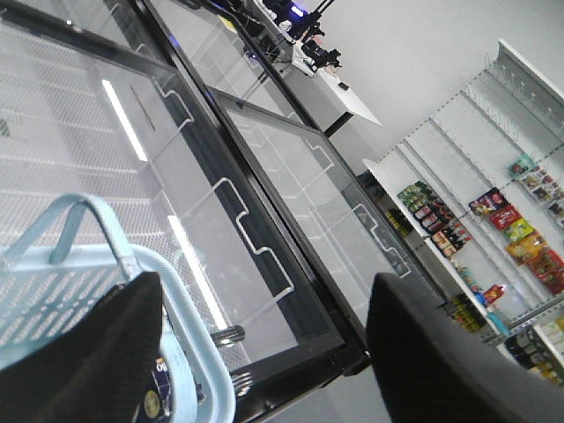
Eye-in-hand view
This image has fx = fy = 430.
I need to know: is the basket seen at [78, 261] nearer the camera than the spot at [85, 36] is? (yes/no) Yes
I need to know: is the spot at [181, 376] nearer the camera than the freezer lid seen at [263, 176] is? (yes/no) Yes
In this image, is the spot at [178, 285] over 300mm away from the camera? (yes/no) Yes
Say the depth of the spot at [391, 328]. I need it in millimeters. It's 101mm away.
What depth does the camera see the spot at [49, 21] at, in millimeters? Its depth is about 970mm.
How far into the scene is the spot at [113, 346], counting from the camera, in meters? Looks like 0.080m.
